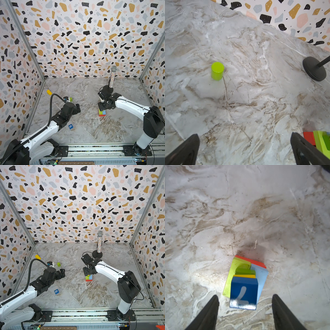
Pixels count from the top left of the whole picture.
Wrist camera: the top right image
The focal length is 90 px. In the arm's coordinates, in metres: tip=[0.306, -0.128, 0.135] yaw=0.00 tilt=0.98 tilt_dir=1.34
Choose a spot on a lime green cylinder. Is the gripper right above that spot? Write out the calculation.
Lime green cylinder: at (217, 72)
Going straight down, the gripper lands at: (225, 139)
Offset right in the picture: about -0.036 m
Offset up in the picture: about 0.131 m
Picture right, in the arm's axes = (cos(yaw), sin(yaw)) = (cos(0.00), sin(0.00)) = (1.000, 0.000)
Picture up, in the arm's axes = (-sin(yaw), cos(yaw)) = (0.000, 1.000)
Move = offset right * picture right + offset up * picture up = -0.036 * (1.000, 0.000) + 0.131 * (0.000, 1.000) = (-0.036, 0.131) m
New position = tip + move = (0.306, -0.128) + (-0.036, 0.131) = (0.270, 0.003) m
Distance to move = sqrt((-0.036)^2 + 0.131^2) = 0.136 m
Lined up (within 0.02 m)? 0.136 >= 0.02, so no
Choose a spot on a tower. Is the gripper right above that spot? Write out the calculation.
Tower: at (322, 142)
Going straight down, the gripper lands at: (225, 139)
Offset right in the picture: about 0.226 m
Offset up in the picture: about -0.009 m
Picture right, in the arm's axes = (cos(yaw), sin(yaw)) = (cos(0.00), sin(0.00)) = (1.000, 0.000)
Picture up, in the arm's axes = (-sin(yaw), cos(yaw)) = (0.000, 1.000)
Move = offset right * picture right + offset up * picture up = 0.226 * (1.000, 0.000) + (-0.009) * (0.000, 1.000) = (0.226, -0.009) m
New position = tip + move = (0.306, -0.128) + (0.226, -0.009) = (0.532, -0.137) m
Distance to move = sqrt(0.226^2 + (-0.009)^2) = 0.226 m
Lined up (within 0.02 m)? 0.226 >= 0.02, so no
